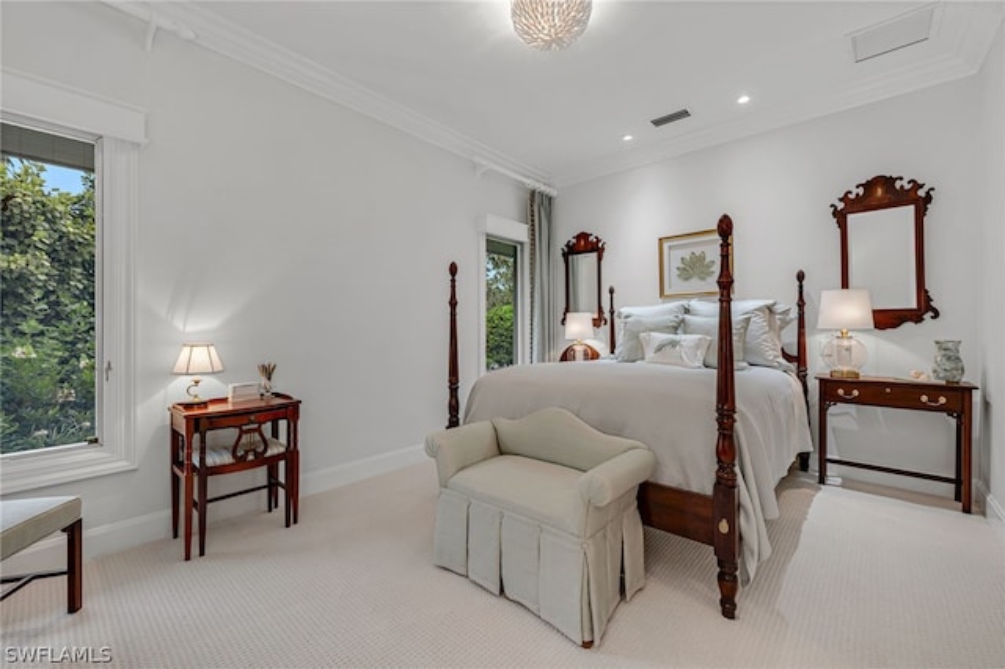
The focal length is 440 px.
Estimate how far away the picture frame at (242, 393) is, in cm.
264.9
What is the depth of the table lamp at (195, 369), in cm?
240.8
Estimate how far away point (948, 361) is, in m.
2.818
